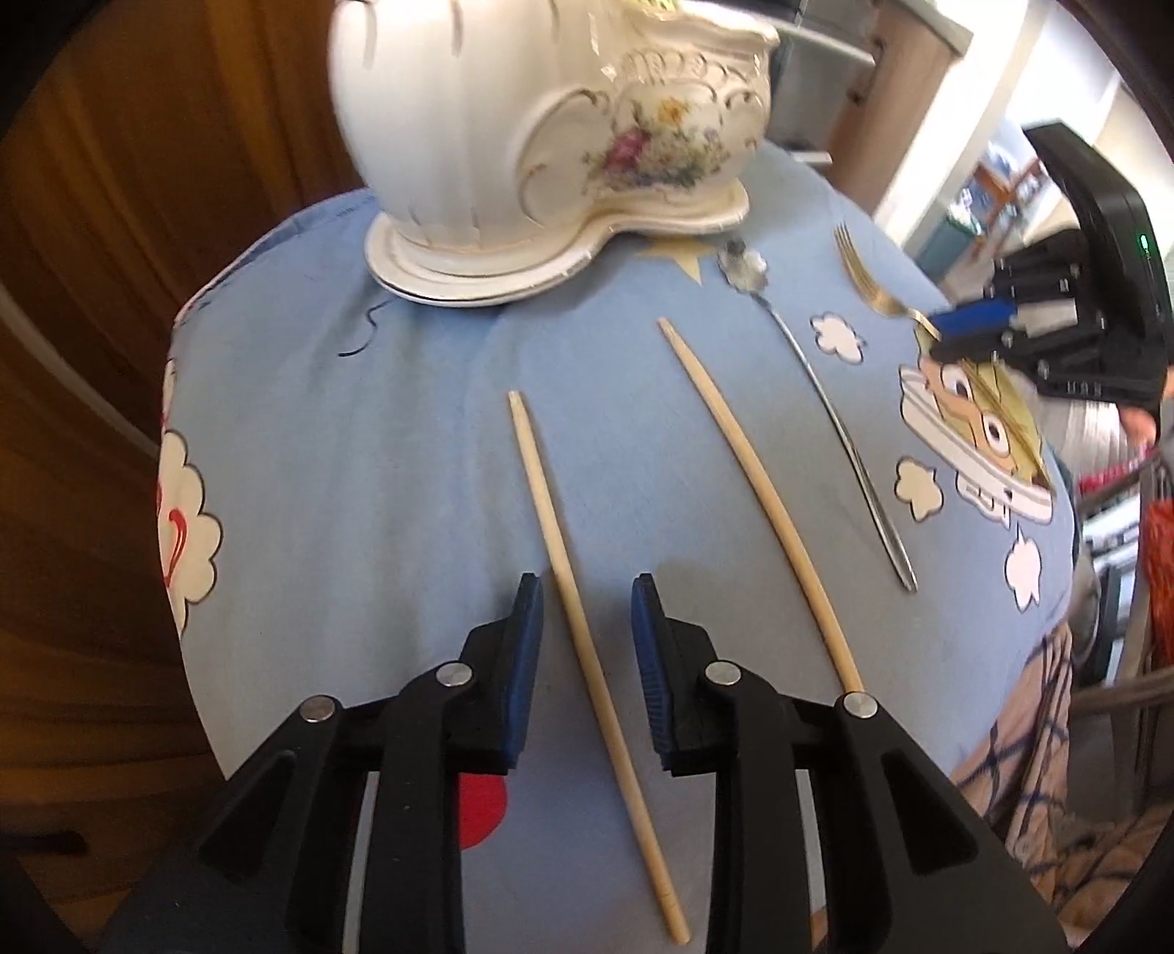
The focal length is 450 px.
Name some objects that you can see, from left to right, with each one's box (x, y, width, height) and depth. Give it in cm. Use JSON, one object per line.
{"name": "white ceramic saucer", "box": [365, 180, 384, 127], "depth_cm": 15.1}
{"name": "long metal spoon", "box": [718, 239, 199, 353], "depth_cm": 18.5}

